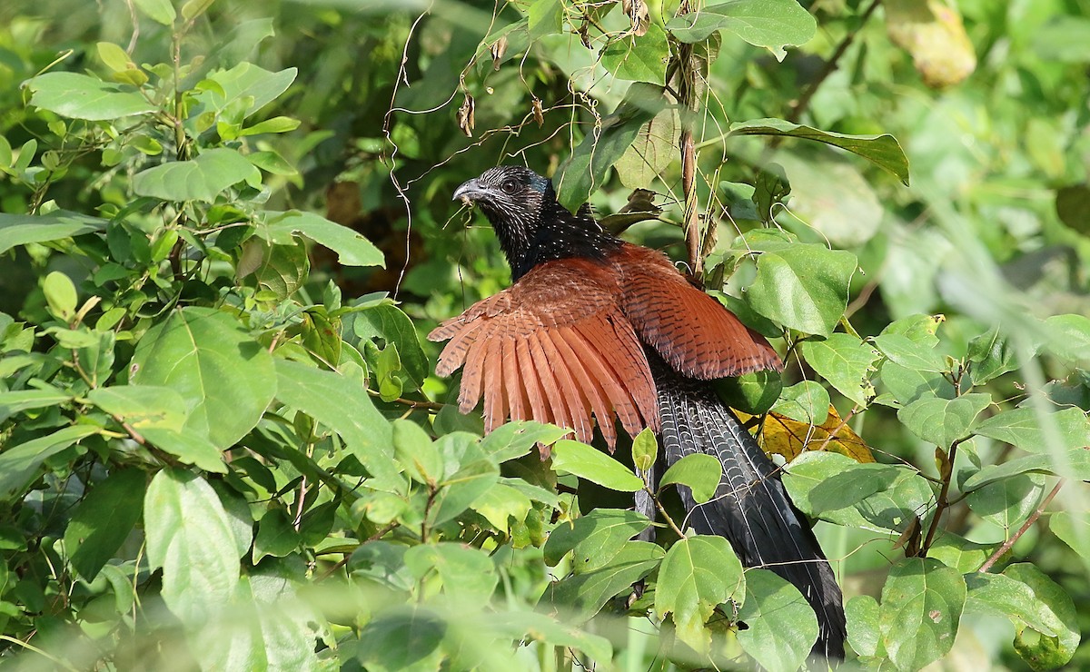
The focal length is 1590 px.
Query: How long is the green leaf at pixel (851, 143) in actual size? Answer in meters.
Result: 0.094 meters.
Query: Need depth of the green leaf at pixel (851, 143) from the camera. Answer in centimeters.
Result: 85.4 centimeters.
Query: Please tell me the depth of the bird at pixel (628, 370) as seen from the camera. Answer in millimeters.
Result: 911 millimeters.
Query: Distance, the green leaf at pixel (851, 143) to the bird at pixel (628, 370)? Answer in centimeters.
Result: 18.0 centimeters.
